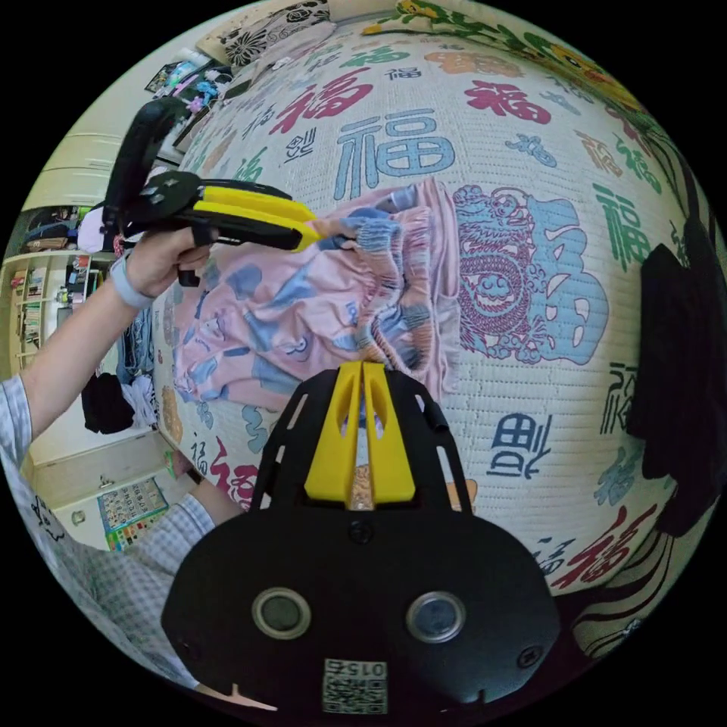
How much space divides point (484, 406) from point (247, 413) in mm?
280

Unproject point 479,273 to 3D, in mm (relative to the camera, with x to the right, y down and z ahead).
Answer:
(87, -74, 141)

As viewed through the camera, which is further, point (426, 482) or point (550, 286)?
point (550, 286)

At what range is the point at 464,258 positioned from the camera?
0.471 feet

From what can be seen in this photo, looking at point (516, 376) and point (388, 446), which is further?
point (516, 376)

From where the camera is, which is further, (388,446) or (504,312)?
(504,312)

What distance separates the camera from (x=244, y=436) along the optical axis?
0.899 ft

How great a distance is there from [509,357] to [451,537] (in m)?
0.143

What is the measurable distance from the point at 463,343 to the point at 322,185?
21.9 cm

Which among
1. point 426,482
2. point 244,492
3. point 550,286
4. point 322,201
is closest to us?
point 426,482

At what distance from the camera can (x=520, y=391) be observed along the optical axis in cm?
14.1

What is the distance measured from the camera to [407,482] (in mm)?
61

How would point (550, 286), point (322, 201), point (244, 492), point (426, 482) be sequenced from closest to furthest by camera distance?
point (426, 482), point (550, 286), point (322, 201), point (244, 492)

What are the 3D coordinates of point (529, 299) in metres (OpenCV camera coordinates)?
(0.126, -0.053, 0.130)

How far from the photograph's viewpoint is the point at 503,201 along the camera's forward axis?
0.123 meters

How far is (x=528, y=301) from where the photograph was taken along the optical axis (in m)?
0.131

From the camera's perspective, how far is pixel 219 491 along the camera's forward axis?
329mm

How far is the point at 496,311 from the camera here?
0.464 feet

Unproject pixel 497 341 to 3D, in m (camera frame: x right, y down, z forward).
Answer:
(0.100, -0.020, 0.144)

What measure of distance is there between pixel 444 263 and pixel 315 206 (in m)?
0.152

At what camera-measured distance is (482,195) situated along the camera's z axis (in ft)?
0.420

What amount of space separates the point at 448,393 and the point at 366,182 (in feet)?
0.695

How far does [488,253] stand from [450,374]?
4.00 inches
